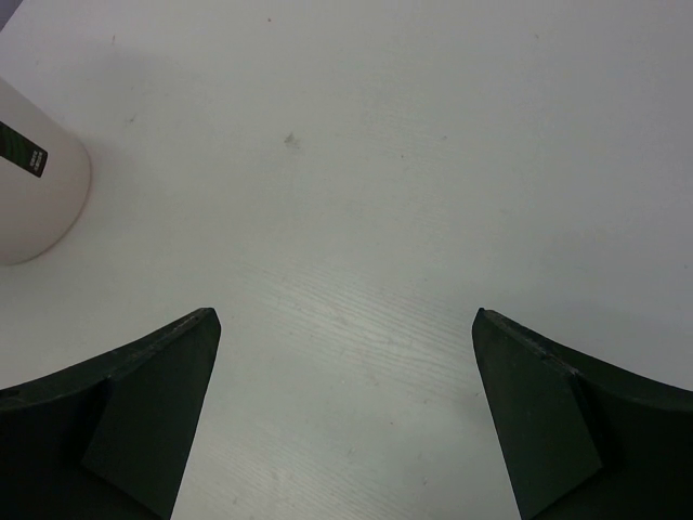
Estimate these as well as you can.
Now determine: pixel column 564, row 35 or pixel column 177, row 333, which is farther from the camera?
=> pixel column 564, row 35
What's the distance between pixel column 208, row 124 and pixel column 537, row 401, in centimetres?
=> about 41.8 cm
Work out which of pixel column 618, row 414 and pixel column 208, row 124 is closer to the camera.
=> pixel column 618, row 414
How far is pixel column 537, row 401 from where the picture was taken, in centimetres?
=> about 9.7 cm
What's the distance from my viewpoint to pixel column 48, row 302, in centimetres?
=> about 40.4 cm
Depth to pixel column 605, row 475, please. Answer in centimetres.
=> about 7.1 cm
